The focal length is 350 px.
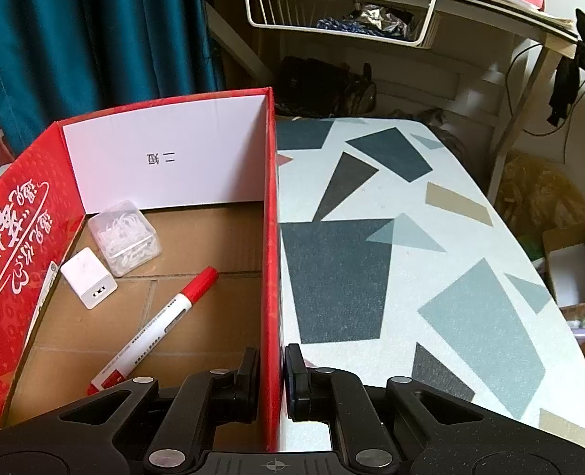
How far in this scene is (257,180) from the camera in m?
0.338

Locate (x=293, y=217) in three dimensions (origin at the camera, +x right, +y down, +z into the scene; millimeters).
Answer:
(1, -20, 362)

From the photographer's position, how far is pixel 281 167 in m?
0.436

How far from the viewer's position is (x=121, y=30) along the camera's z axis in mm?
445

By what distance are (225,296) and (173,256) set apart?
2.79 inches

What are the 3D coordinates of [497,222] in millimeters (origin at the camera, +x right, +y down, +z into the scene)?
(240, -23, 362)

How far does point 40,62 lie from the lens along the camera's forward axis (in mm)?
408

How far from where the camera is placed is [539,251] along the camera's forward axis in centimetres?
70.3

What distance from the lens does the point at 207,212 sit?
1.149 feet

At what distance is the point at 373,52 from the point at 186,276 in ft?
3.232

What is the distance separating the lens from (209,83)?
0.681 m

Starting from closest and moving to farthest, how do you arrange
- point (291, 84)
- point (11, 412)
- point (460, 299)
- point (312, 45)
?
1. point (11, 412)
2. point (460, 299)
3. point (291, 84)
4. point (312, 45)

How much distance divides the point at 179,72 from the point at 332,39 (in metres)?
0.605

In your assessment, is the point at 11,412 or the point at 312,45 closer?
the point at 11,412

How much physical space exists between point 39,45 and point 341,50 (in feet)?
2.879

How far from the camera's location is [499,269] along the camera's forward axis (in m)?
0.306

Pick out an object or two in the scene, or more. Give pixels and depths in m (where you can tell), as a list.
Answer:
- clear tub [126, 237]
- strawberry box [272, 236]
- white charger [89, 284]: 0.254 m
- red-capped marker [156, 325]: 0.239 m

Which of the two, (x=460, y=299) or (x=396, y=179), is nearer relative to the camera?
(x=460, y=299)
